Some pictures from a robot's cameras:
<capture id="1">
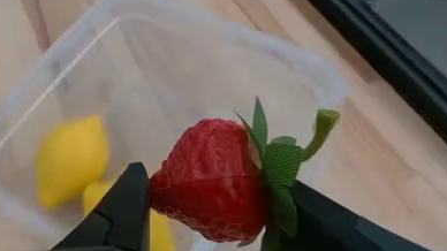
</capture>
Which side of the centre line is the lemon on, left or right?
Left
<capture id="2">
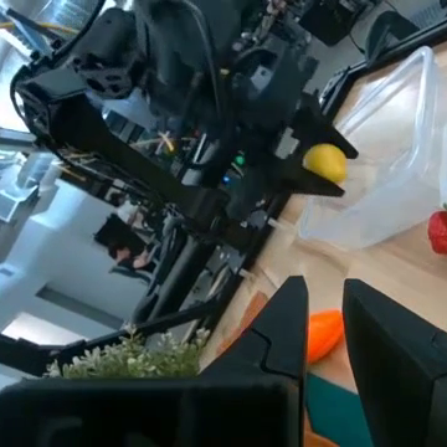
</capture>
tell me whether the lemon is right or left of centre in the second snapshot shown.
Right
